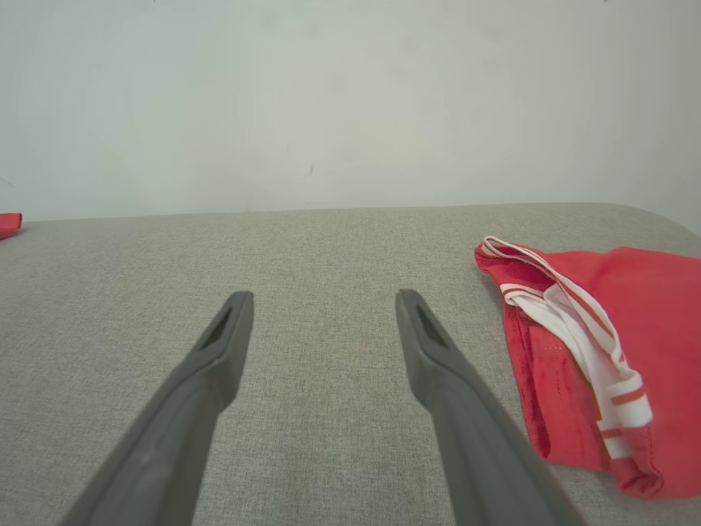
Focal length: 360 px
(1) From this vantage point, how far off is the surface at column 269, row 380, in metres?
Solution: 0.211 metres.
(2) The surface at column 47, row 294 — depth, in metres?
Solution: 0.287 metres.
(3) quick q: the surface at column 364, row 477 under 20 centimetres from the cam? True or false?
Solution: True.
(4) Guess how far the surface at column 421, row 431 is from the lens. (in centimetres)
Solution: 18.6 centimetres.
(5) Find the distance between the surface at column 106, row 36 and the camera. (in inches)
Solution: 18.1 inches.
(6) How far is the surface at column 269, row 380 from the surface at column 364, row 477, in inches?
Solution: 3.0 inches.
